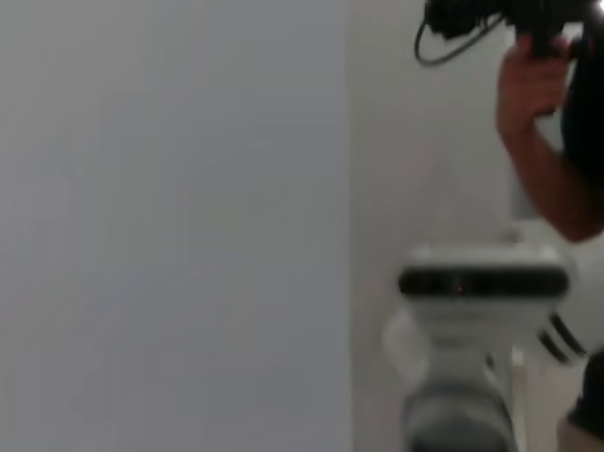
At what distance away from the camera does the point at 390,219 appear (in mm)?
1406

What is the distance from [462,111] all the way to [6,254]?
844 millimetres

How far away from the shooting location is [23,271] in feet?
2.673

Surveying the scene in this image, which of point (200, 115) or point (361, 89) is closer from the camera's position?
point (200, 115)

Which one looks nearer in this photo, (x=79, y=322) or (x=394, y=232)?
(x=79, y=322)

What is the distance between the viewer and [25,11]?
808 millimetres

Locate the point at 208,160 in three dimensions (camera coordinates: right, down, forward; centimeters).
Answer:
(-9.2, -6.5, 81.5)

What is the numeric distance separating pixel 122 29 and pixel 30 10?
92 mm

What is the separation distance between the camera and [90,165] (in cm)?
81.4

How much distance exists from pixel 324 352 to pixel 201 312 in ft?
0.420

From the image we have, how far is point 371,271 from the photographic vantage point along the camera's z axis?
4.593ft

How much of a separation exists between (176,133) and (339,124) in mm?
159

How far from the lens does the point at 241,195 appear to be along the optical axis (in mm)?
816

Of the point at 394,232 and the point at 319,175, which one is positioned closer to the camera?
the point at 319,175

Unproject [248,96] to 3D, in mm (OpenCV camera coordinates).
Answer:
(-53, -127, 815)

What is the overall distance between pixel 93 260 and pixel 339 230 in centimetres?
24.6

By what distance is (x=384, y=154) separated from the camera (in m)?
1.406

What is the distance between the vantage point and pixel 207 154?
815mm

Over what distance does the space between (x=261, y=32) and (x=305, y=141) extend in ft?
0.373

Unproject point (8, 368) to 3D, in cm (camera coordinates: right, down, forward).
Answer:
(-29.3, 14.3, 81.6)

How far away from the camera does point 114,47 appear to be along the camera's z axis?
811 millimetres
